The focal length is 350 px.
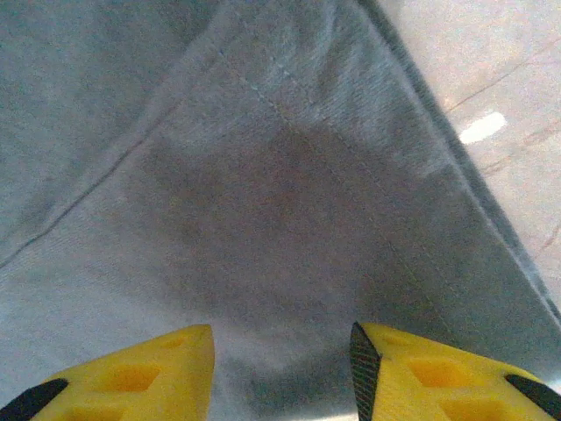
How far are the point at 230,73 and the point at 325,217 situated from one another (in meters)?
0.04

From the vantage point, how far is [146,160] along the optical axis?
88 millimetres

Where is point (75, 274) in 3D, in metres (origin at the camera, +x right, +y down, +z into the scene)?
(-0.067, 0.021, 0.114)

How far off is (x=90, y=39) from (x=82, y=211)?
4.8 cm

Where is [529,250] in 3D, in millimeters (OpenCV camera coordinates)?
(66, 10, 89)

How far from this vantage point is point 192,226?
9.8 centimetres

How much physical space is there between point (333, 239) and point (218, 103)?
0.151ft

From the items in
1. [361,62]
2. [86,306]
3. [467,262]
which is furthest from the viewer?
[86,306]

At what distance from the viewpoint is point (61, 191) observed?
0.317ft

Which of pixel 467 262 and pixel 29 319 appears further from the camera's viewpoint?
pixel 29 319

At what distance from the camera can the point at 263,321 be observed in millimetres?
116

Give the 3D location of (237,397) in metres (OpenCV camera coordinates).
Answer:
(-0.016, 0.078, 0.143)

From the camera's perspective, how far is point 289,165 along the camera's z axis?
0.08m

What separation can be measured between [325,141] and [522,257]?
0.204 ft

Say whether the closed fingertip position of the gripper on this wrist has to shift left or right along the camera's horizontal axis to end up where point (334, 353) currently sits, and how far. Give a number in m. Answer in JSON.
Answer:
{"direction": "right", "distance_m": 0.019}

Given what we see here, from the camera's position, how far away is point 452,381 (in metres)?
0.07

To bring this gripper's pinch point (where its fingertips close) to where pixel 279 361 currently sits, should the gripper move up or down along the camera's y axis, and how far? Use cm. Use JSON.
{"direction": "down", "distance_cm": 2.0}

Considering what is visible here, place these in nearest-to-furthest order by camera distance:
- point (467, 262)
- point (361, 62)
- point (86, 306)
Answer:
point (361, 62)
point (467, 262)
point (86, 306)

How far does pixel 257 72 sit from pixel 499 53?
0.05 meters

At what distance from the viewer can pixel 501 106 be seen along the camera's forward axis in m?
0.07

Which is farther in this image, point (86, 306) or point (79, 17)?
point (86, 306)

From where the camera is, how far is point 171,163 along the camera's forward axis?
8.8 cm

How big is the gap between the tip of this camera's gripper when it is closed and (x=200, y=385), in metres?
0.02

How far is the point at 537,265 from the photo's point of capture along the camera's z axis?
9.1 centimetres

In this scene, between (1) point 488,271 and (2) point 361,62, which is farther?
(1) point 488,271

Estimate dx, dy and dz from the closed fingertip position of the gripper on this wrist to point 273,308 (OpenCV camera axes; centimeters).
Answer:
(-0.2, -0.4, 1.9)

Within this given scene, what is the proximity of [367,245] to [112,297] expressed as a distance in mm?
88
